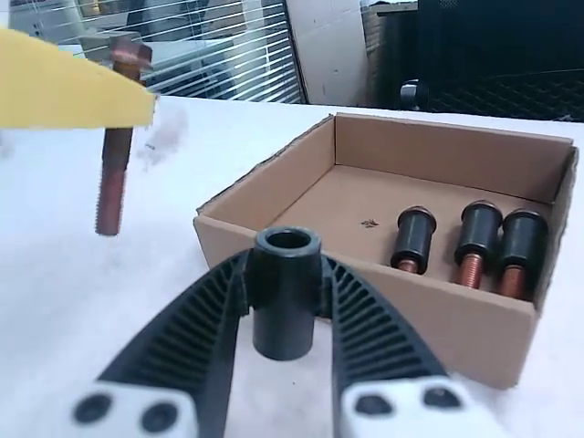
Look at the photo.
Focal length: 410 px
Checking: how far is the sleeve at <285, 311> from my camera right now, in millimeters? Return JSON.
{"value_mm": 115}
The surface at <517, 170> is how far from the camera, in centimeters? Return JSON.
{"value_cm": 24.8}
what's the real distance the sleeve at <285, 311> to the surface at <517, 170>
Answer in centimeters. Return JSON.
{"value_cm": 19.7}
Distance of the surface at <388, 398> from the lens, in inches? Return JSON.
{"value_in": 3.0}
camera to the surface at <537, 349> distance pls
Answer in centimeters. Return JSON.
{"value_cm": 17.4}
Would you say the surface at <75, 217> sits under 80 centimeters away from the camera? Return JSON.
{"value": true}
